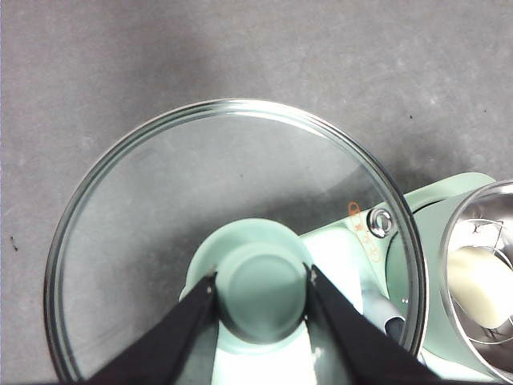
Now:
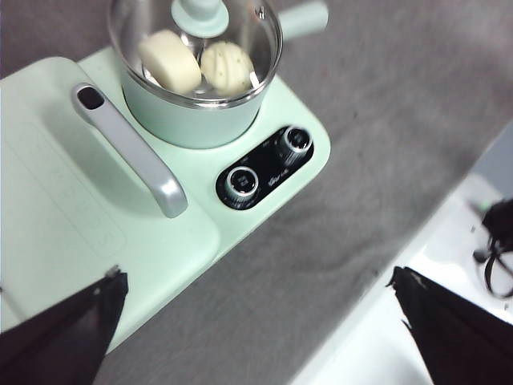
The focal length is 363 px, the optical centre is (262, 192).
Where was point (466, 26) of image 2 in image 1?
out of view
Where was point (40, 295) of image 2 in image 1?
out of view
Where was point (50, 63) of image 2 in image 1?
[334, 234]
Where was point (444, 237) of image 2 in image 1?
out of view
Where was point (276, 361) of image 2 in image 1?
out of view
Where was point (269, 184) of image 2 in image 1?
out of view
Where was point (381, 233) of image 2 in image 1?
out of view
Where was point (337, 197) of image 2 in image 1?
out of view
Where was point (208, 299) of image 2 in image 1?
out of view
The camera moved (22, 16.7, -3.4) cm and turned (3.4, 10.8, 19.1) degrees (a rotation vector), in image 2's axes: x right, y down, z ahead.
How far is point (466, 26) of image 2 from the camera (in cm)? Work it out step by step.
Same point in image 1: out of view, so can't triangulate
Estimated depth ≈ 64.8 cm
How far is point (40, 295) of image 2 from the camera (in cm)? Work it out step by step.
Same point in image 1: out of view, so can't triangulate
Estimated depth ≈ 28.9 cm
